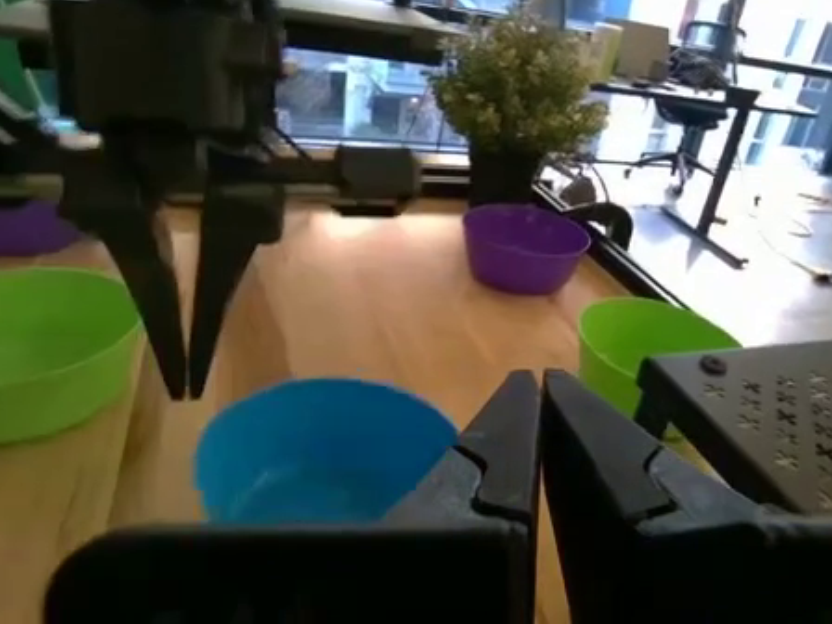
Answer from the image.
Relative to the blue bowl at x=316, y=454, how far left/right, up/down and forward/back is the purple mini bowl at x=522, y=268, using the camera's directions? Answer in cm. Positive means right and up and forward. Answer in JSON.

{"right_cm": 12, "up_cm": 10, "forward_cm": 22}

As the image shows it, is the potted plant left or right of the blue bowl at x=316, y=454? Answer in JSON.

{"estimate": "right"}

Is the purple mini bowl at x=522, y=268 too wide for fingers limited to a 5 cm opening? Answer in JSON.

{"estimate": true}

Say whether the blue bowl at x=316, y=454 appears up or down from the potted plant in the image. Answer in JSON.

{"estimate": "down"}

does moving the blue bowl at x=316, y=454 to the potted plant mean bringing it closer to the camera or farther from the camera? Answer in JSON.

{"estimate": "farther"}

